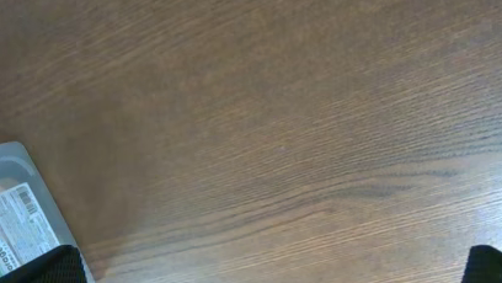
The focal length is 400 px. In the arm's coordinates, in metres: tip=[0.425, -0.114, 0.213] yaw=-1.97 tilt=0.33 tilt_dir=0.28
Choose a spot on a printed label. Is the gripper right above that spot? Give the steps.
Printed label: pixel (11, 223)
Where the gripper would land: (331, 115)
Error right in the picture ~ -0.251 m
Error up in the picture ~ -0.090 m
Picture right, in the arm's axes = (cos(yaw), sin(yaw)) = (cos(-1.97), sin(-1.97)) = (-0.389, -0.921)
Picture up, in the arm's axes = (-sin(yaw), cos(yaw)) = (0.921, -0.389)
Move = error right * picture right + error up * picture up = -0.251 * (-0.389, -0.921) + (-0.090) * (0.921, -0.389) = (0.015, 0.266) m
Goal = tip + move = (0.425, -0.114) + (0.015, 0.266) = (0.440, 0.152) m
Distance to move = sqrt(0.015**2 + 0.266**2) = 0.266 m
Lined up (within 0.02 m)? 0.266 >= 0.02, so no
